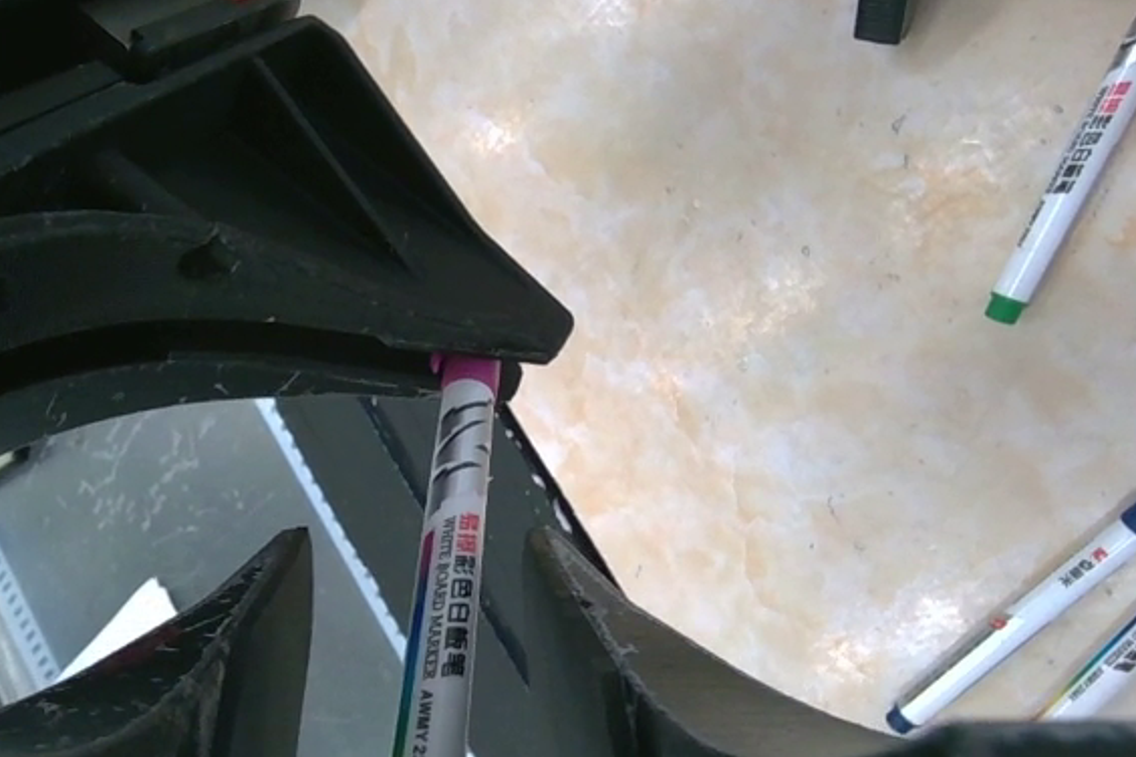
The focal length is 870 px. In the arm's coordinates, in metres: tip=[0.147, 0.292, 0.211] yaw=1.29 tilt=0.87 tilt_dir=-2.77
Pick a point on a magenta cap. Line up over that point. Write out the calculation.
Magenta cap: pixel (468, 369)
Going straight down, the gripper lands at: (756, 386)
Gap right in the picture ≈ -0.007 m
Gap up in the picture ≈ 0.026 m
Picture right, in the arm's axes = (cos(yaw), sin(yaw)) = (cos(1.29), sin(1.29)) = (0.277, 0.961)
Picture up, in the arm's axes = (-sin(yaw), cos(yaw)) = (-0.961, 0.277)
Move = gap right × picture right + gap up × picture up = -0.007 × (0.277, 0.961) + 0.026 × (-0.961, 0.277) = (-0.027, 0.000) m
Goal = tip + move = (0.147, 0.292) + (-0.027, 0.000) = (0.120, 0.292) m
Distance to move = √((-0.027)² + 0.000²) = 0.027 m
Lined up already (within 0.02 m)? 0.027 ≥ 0.02, so no
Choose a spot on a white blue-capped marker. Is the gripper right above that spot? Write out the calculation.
White blue-capped marker: pixel (1088, 570)
Going straight down, the gripper lands at: (756, 386)
Gap right in the picture ≈ 0.103 m
Gap up in the picture ≈ -0.042 m
Picture right, in the arm's axes = (cos(yaw), sin(yaw)) = (cos(1.29), sin(1.29)) = (0.277, 0.961)
Picture up, in the arm's axes = (-sin(yaw), cos(yaw)) = (-0.961, 0.277)
Move = gap right × picture right + gap up × picture up = 0.103 × (0.277, 0.961) + (-0.042) × (-0.961, 0.277) = (0.069, 0.087) m
Goal = tip + move = (0.147, 0.292) + (0.069, 0.087) = (0.216, 0.379) m
Distance to move = √(0.069² + 0.087²) = 0.111 m
Lined up (within 0.02 m)? 0.111 ≥ 0.02, so no
